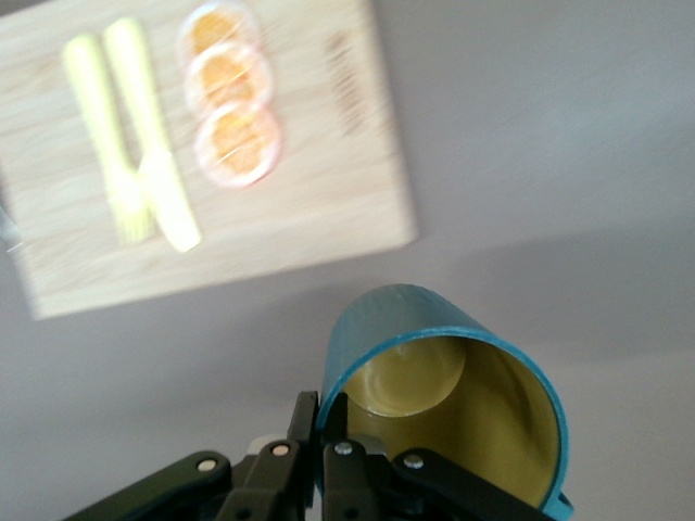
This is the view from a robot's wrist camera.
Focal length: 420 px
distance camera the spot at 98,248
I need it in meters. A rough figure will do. 0.36 m.
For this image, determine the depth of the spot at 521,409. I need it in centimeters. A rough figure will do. 17 cm.
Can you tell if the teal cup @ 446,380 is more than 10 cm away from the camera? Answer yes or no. Yes.
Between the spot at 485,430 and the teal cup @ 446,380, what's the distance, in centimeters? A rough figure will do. 4 cm.
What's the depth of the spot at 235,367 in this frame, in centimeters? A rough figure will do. 36 cm.
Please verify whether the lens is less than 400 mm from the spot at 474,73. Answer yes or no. Yes.
